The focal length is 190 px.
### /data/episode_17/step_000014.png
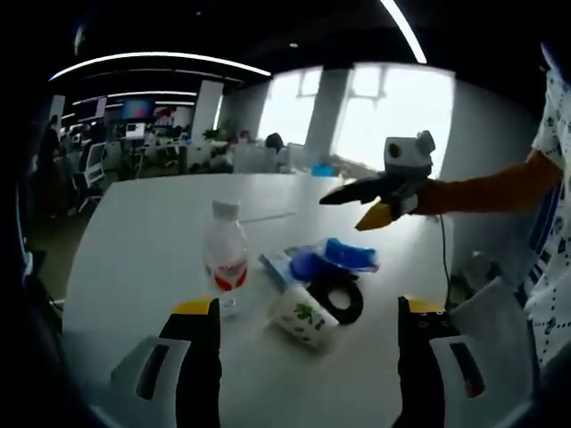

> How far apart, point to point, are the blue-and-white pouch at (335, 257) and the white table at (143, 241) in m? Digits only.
0.46
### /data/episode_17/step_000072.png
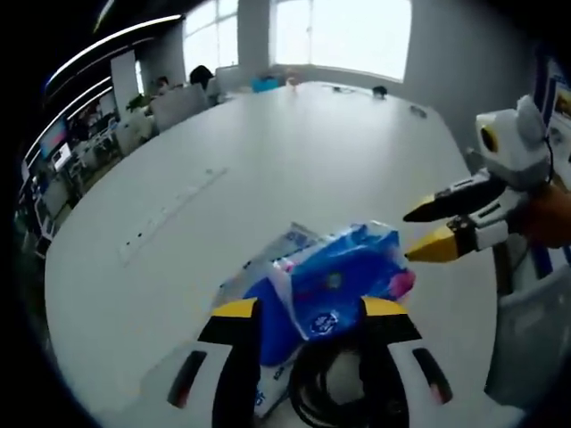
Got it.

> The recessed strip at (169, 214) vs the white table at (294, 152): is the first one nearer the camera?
Yes
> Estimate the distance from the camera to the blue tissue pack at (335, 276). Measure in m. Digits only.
0.17
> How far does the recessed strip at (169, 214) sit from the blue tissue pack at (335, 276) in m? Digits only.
0.30
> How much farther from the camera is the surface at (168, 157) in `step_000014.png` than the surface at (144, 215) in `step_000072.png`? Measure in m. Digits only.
3.07
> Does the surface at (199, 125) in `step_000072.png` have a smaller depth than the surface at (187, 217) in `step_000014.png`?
No
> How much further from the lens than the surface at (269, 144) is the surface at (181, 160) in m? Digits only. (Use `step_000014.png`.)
0.71
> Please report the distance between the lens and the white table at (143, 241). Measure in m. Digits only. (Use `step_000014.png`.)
0.33
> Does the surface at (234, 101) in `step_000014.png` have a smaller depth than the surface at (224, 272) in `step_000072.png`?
No
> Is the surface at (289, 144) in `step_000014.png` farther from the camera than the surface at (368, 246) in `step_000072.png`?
Yes
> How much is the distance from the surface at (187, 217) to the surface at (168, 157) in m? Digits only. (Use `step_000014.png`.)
4.24
